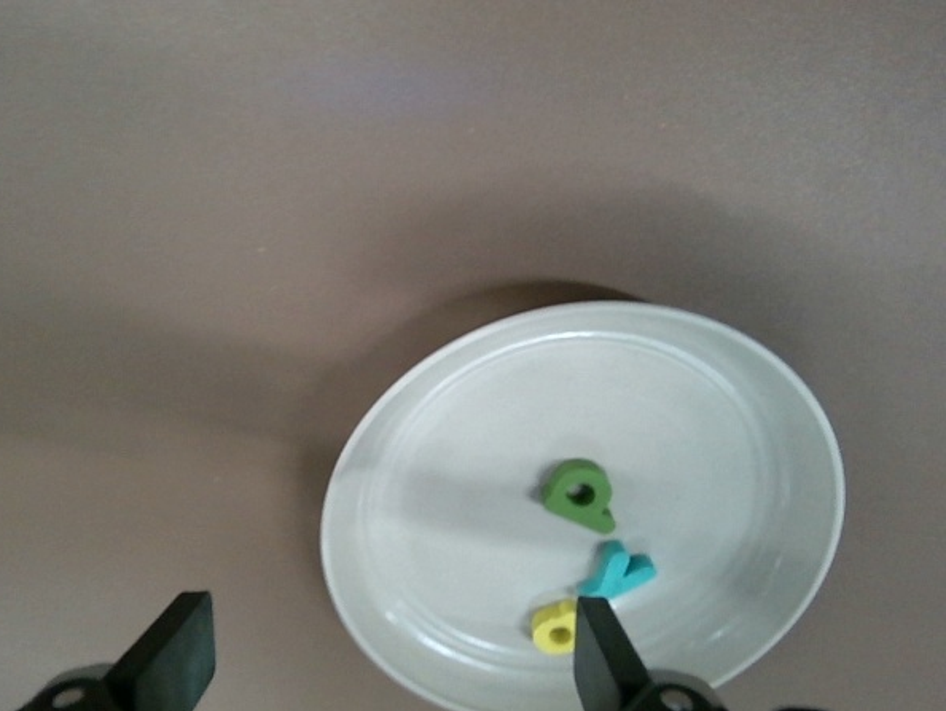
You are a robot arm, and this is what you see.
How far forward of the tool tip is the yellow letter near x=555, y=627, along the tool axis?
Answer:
Around 0.107 metres
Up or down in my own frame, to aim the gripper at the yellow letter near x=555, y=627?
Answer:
Down
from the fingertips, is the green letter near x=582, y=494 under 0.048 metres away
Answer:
Nope
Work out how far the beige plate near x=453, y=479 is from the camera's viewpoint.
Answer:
Around 0.245 metres
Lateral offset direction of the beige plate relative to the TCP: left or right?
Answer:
Right
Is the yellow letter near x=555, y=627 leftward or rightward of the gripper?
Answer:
Right
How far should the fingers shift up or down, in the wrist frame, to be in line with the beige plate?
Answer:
Up: 0.013 metres
